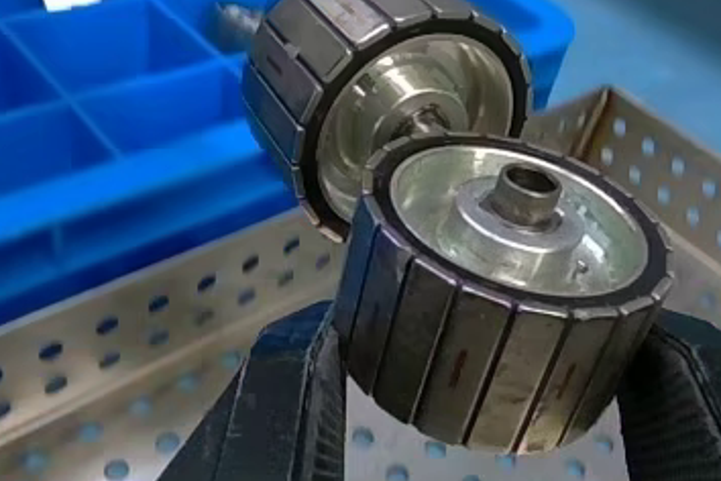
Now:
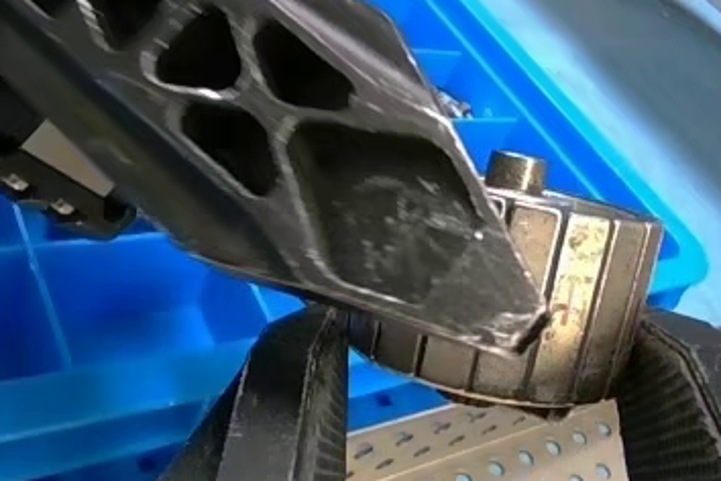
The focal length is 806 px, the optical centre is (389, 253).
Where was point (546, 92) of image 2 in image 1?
out of view
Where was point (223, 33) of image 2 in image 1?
moved
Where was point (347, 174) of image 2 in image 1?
moved
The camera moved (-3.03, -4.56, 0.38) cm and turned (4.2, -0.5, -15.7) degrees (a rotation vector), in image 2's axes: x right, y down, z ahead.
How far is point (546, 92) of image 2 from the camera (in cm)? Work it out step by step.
Match in image 1: out of view, so can't triangulate
Depth ≈ 36.8 cm
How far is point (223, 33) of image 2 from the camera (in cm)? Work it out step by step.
Match in image 1: it moved, so can't triangulate
Depth ≈ 7.3 cm
